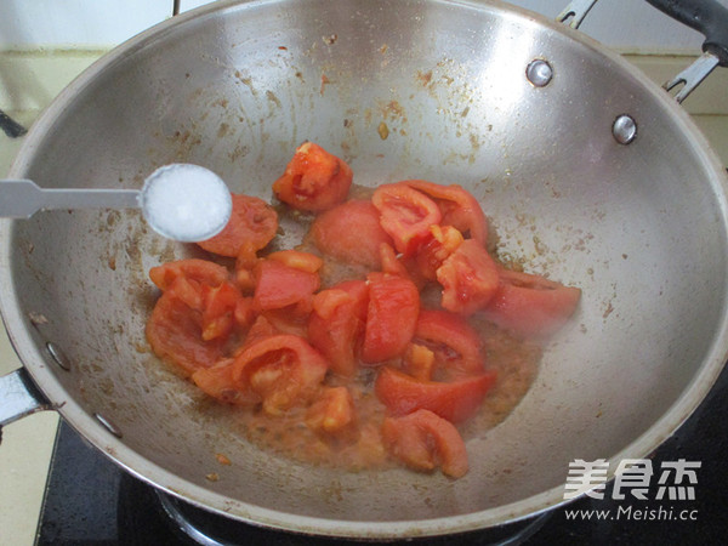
| depth of the chopped tomato piece at pixel 432,394 | 471 millimetres |
